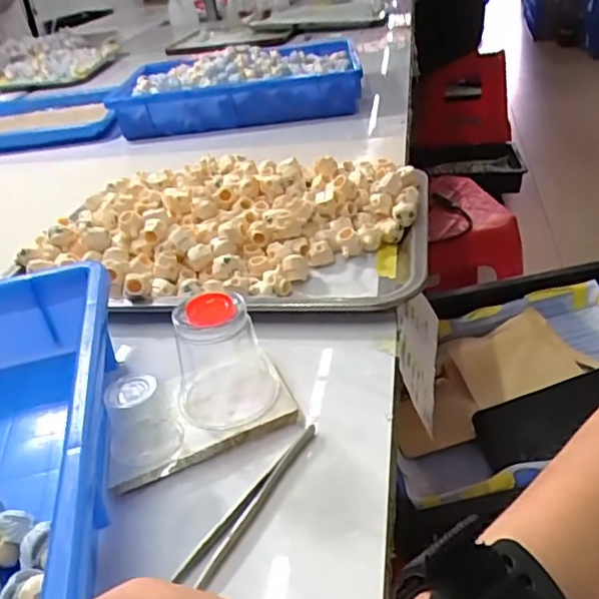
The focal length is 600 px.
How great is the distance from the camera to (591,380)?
58.2cm

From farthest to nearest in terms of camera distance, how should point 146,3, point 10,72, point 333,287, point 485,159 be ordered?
point 485,159 → point 146,3 → point 10,72 → point 333,287

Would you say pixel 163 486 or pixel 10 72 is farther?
pixel 10 72

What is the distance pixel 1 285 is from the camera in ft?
1.291

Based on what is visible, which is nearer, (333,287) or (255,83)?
(333,287)

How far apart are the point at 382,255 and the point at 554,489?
0.316 m

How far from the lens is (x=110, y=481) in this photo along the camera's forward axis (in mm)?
309

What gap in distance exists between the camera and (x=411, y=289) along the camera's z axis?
1.356 ft

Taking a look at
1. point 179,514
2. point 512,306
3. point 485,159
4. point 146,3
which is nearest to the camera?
point 179,514

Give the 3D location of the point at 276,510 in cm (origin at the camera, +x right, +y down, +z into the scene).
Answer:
(-1.1, 10.1, 28.9)

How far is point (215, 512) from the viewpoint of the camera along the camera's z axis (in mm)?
297

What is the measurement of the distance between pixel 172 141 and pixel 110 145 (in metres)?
0.091

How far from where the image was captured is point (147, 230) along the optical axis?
483 millimetres

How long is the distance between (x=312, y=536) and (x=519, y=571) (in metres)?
0.126

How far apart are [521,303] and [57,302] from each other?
53.6cm

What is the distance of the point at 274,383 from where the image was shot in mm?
359

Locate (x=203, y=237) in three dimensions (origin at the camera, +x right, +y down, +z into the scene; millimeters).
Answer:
(-77, -50, 489)

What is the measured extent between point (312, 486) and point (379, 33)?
130.0 cm

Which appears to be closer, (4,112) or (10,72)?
(4,112)

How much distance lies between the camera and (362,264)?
48.7cm

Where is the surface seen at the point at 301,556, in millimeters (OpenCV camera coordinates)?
(1, 115, 270)

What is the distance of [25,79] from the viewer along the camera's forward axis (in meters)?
1.280

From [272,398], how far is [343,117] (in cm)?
62.3
